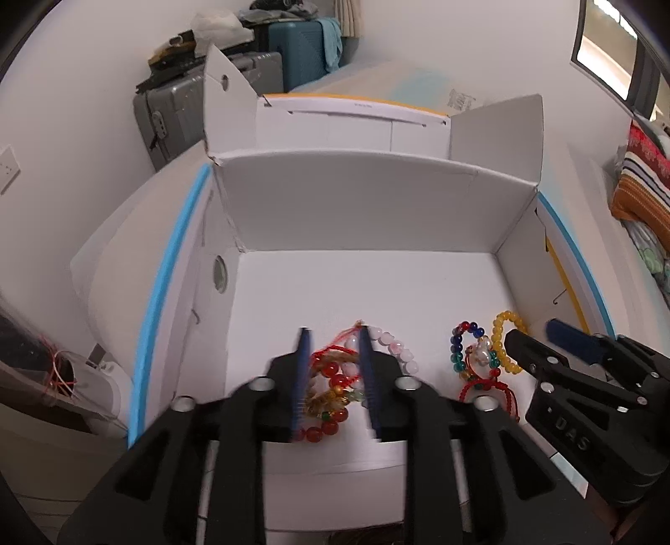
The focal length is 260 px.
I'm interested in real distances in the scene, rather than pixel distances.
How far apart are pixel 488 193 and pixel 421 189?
0.077 meters

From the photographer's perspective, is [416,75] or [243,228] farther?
[416,75]

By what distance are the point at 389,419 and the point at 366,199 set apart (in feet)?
0.642

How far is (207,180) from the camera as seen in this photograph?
169mm

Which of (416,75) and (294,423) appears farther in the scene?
(416,75)

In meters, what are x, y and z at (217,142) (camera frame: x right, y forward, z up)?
(-0.100, 0.188, 0.117)

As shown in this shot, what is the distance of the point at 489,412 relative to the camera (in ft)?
0.192

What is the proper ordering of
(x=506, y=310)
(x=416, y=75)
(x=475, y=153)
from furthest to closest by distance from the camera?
(x=416, y=75), (x=475, y=153), (x=506, y=310)

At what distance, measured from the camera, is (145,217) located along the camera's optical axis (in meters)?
0.295

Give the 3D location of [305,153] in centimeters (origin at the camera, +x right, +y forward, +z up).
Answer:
(-2.1, 18.5, 9.6)

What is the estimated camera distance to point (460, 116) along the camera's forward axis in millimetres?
346

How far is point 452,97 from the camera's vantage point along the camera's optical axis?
0.699m

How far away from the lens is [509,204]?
0.748ft

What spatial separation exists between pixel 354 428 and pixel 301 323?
0.344 feet

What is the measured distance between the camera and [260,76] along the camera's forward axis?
0.587 m

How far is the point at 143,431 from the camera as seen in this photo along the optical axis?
77mm

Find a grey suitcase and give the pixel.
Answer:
(168, 113)

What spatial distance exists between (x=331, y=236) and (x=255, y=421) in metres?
0.218

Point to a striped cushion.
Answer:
(641,185)

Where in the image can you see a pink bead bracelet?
[398, 348]
